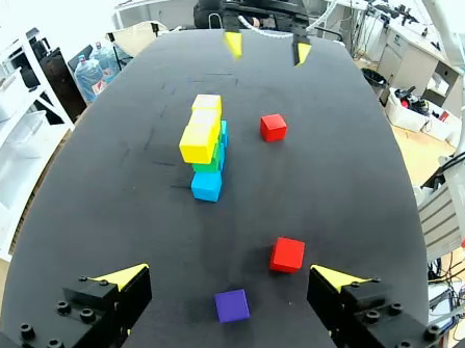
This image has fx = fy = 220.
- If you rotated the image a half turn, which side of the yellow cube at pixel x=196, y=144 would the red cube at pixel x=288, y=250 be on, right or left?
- left
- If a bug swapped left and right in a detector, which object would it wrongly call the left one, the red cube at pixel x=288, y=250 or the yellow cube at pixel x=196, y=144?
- the red cube
